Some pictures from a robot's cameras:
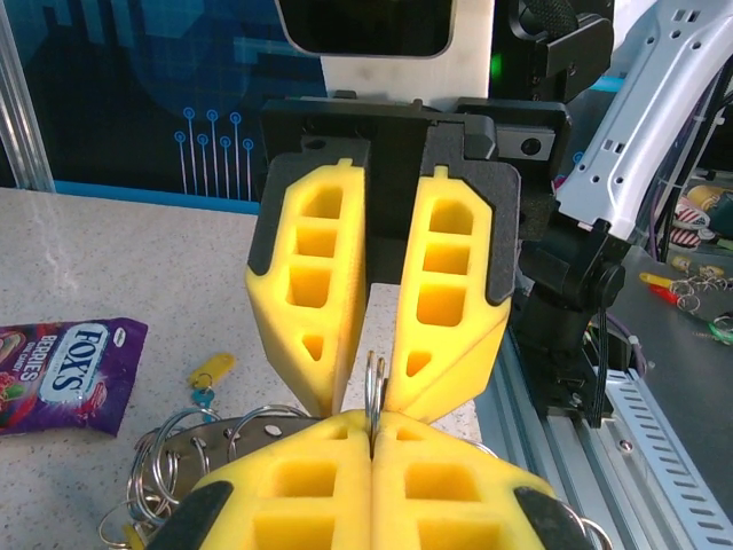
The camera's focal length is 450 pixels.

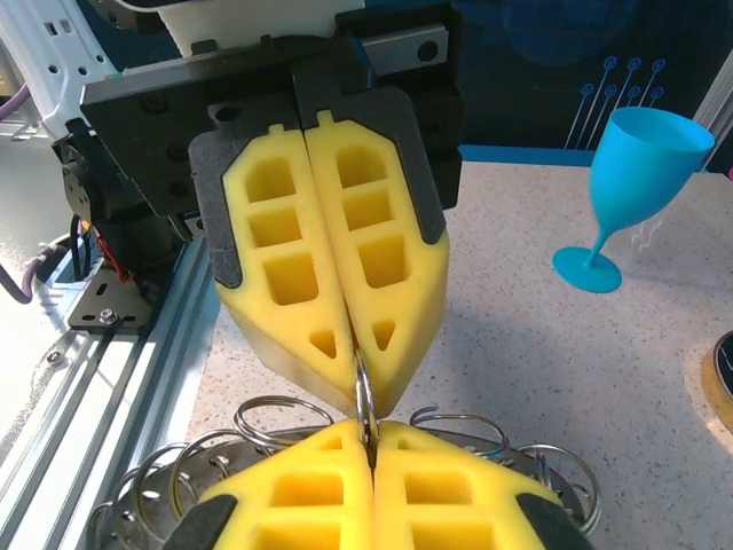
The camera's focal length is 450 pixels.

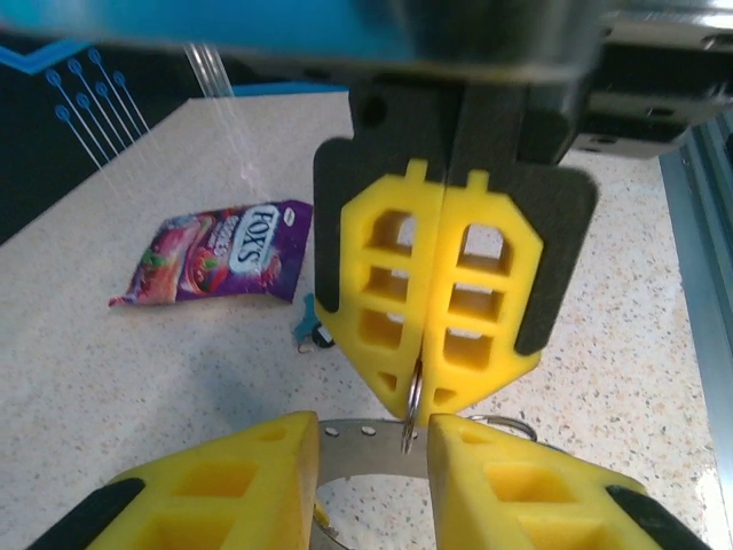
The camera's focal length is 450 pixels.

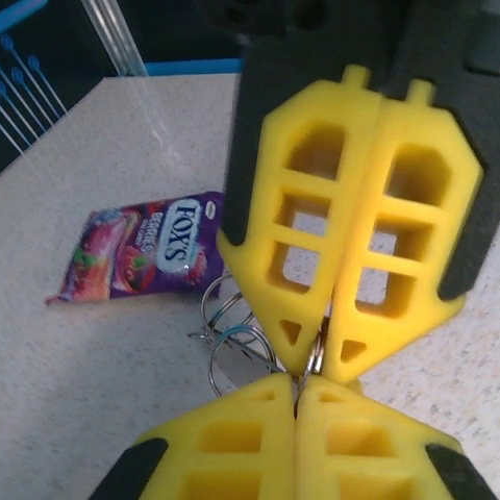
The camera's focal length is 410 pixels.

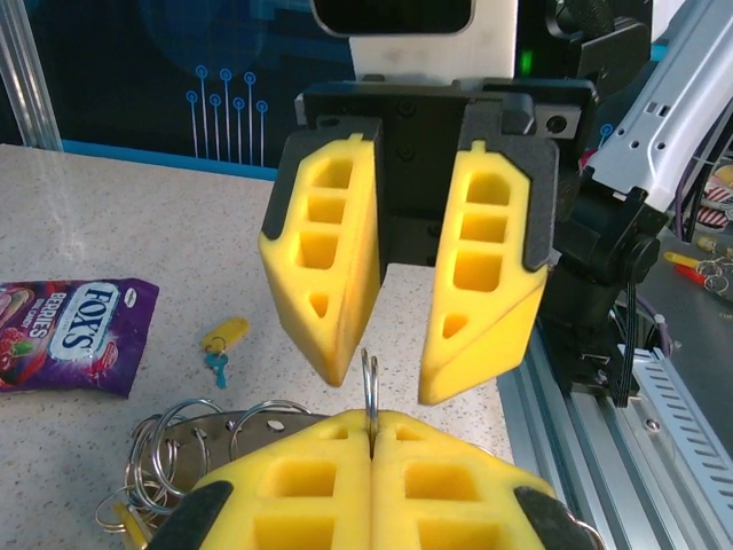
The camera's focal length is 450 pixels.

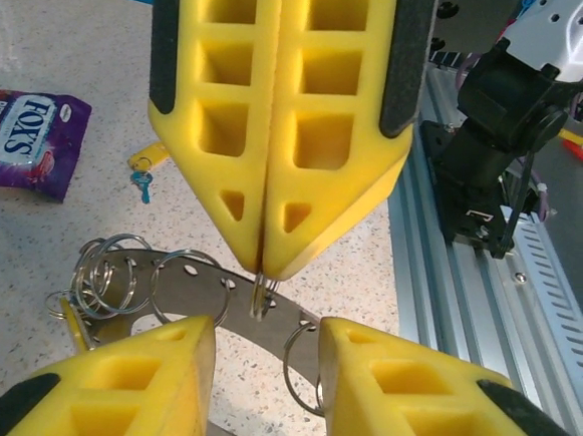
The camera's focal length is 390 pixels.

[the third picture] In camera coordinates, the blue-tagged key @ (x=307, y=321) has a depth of 353 mm.
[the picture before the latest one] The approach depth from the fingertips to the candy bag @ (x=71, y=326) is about 211 mm.
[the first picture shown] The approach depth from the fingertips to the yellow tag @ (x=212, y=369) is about 249 mm.
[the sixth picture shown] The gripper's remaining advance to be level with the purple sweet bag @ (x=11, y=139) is 232 mm.
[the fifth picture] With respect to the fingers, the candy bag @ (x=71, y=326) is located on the left.
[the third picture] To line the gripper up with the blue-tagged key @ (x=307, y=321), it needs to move 52 mm to the left.
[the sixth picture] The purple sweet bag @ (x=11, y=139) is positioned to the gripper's left.
